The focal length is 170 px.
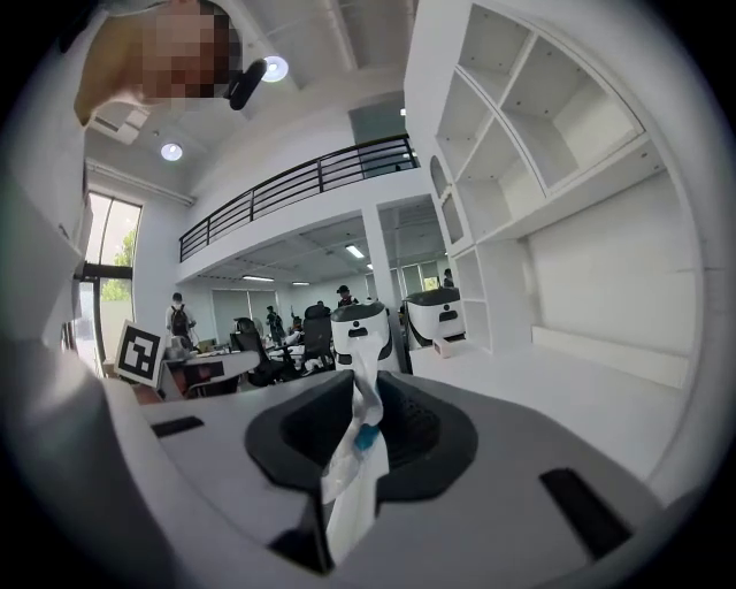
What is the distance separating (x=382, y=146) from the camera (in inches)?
94.74

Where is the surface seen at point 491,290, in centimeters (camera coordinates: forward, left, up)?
(66.0, -53.5, -1.3)

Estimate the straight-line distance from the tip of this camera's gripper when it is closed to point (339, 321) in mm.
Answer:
1422

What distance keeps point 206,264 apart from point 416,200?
4.282 metres

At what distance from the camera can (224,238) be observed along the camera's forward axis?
2782 mm

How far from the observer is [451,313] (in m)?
1.364

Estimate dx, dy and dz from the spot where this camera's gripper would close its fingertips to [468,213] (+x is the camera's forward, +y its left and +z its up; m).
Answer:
(0.579, -0.461, 0.387)

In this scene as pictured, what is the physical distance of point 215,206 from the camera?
10.268ft

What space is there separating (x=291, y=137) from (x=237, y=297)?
527.1 cm

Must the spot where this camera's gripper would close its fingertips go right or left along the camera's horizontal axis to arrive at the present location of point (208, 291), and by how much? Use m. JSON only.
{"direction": "left", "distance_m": 4.912}

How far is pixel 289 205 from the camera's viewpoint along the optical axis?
249.3 cm

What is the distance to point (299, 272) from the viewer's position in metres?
5.048

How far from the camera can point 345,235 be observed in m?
3.630

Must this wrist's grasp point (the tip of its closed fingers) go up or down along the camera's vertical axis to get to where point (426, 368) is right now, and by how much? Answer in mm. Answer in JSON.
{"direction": "down", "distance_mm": 311}

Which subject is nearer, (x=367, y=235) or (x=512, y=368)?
(x=512, y=368)

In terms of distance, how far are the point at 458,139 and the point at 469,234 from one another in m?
0.557

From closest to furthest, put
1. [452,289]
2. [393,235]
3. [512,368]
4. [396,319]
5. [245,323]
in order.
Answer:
[512,368] < [452,289] < [245,323] < [396,319] < [393,235]

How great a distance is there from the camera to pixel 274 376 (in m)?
1.755

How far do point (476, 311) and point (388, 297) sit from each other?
131.7 cm

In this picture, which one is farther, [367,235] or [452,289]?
[367,235]

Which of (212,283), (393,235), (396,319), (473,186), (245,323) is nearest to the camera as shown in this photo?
(473,186)

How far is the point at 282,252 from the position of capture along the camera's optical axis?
12.299ft

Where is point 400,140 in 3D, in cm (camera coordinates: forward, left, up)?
(232.7, -53.7, 240.7)

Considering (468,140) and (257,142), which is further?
(257,142)

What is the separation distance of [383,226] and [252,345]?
2873 mm

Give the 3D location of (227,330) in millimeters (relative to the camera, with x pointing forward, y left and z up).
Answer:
(4613, 4545, -1399)

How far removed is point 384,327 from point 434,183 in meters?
1.170
